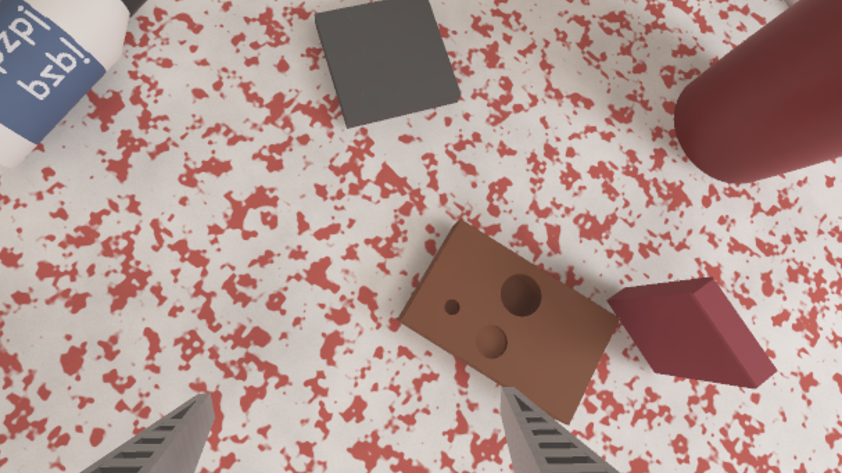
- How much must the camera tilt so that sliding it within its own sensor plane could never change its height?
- 14 degrees
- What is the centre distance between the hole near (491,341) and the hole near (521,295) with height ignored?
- 2.8 centimeters
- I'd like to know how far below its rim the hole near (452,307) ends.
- 0.4 centimeters
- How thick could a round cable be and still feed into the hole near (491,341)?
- 1.6 centimeters
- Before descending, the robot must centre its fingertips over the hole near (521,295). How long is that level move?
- 9.1 centimeters
